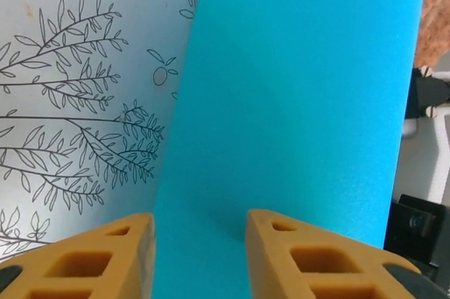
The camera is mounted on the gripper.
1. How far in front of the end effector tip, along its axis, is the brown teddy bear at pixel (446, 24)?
It's 337 mm.
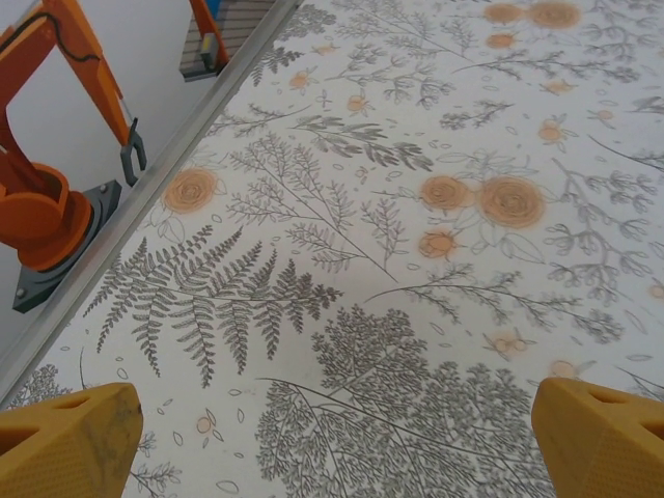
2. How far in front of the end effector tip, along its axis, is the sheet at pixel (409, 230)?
It's 166 mm.
